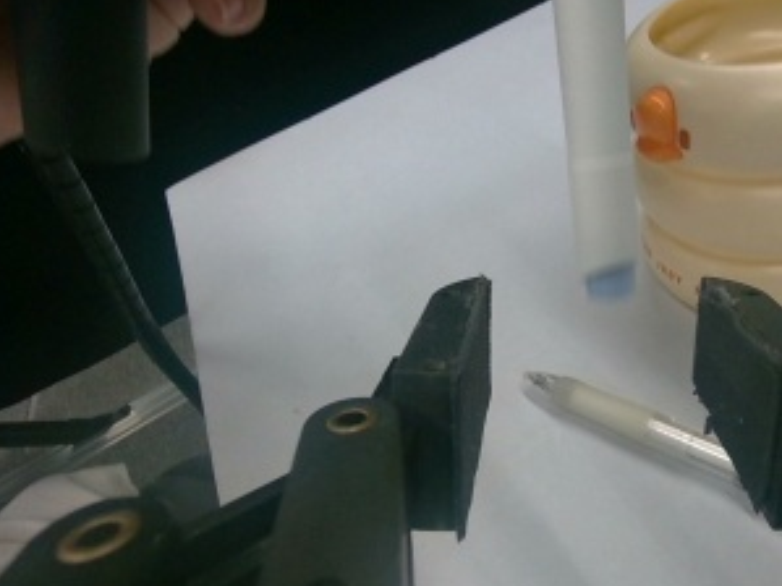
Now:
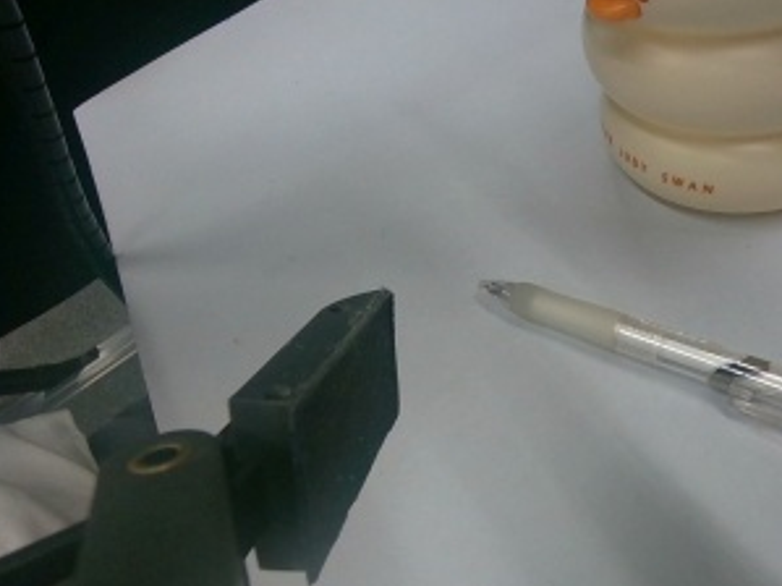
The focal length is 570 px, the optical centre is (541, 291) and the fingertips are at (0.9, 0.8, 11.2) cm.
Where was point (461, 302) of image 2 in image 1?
[506, 390]
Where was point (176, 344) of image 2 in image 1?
[240, 410]
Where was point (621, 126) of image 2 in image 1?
[661, 245]
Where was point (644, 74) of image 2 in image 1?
[684, 204]
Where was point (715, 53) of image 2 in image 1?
[746, 192]
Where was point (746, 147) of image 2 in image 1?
[773, 269]
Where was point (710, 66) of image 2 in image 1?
[741, 202]
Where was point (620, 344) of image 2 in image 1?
[652, 439]
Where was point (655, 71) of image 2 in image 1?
[694, 203]
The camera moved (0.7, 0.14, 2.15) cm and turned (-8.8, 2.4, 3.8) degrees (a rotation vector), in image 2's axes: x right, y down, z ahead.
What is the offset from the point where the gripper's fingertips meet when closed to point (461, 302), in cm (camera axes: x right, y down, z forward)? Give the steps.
Same point in image 1: (506, 390)
Lens distortion: small
With the camera's turn undone = (506, 390) rotated by (8.8, -2.4, -3.8) degrees = (486, 305)
Parallax in x = 486 - 461 = 25 px
Pixels from centre = 486 - 541 = -55 px
Depth = (focal length · move right - pixels from centre · move ahead) / parallax = (570 · 0.7 - (-55) · 2.15) / 25 = (399 - (-118.25)) / 25 = 517.25 / 25 = 20.7 cm
Right of the camera = (x - centre x) · depth / focal length = (461 - 541) · 20.7 / 570 = -2.9 cm
Down from the camera = (y - centre y) · depth / focal length = (302 - 291) · 20.7 / 570 = 0.4 cm
Offset = (right, down, depth) - fingertips = (-2.9, 0.4, 20.7) - (0.9, 0.8, 11.2) = (-3.8, -0.4, 9.5) cm
Between the fingers? no
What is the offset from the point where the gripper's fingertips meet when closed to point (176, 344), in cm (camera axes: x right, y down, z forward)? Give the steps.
Same point in image 1: (240, 410)
Lens distortion: small
With the camera's turn undone = (240, 410) rotated by (8.8, -2.4, -3.8) degrees = (222, 343)
Parallax in x = 222 - 176 = 46 px
Pixels from centre = 222 - 541 = -319 px
Depth = (focal length · move right - pixels from centre · move ahead) / parallax = (570 · 0.7 - (-319) · 2.15) / 46 = (399 - (-685.85)) / 46 = 1084.85 / 46 = 23.6 cm
Right of the camera ≈ -15.3 cm
Down from the camera ≈ 2.2 cm
Offset = (right, down, depth) - fingertips = (-15.3, 2.2, 23.6) - (0.9, 0.8, 11.2) = (-16.2, 1.4, 12.4) cm
Between the fingers? no
